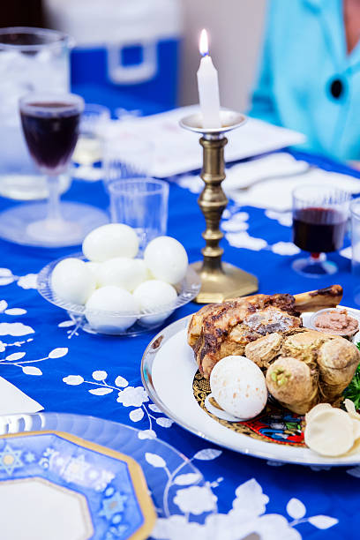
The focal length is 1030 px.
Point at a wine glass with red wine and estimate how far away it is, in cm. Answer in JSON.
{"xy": [52, 161], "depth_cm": 123.0}
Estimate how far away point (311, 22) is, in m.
1.792
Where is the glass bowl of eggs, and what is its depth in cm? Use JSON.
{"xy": [120, 281], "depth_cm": 100.3}
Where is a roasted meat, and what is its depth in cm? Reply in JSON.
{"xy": [250, 322], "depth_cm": 89.6}
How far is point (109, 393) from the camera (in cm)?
92.2
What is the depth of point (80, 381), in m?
0.937
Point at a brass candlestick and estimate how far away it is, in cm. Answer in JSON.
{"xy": [212, 211], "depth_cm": 106.3}
